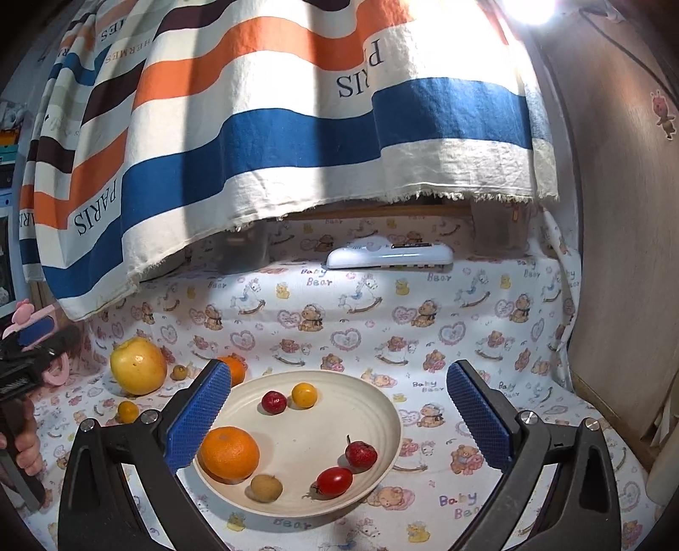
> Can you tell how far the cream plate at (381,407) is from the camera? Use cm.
23.8
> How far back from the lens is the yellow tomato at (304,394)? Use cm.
25.8
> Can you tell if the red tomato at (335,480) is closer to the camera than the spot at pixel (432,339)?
Yes
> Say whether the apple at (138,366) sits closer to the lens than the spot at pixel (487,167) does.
No
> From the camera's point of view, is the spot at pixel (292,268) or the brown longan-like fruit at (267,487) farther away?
spot at pixel (292,268)
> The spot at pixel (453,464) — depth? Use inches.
6.6
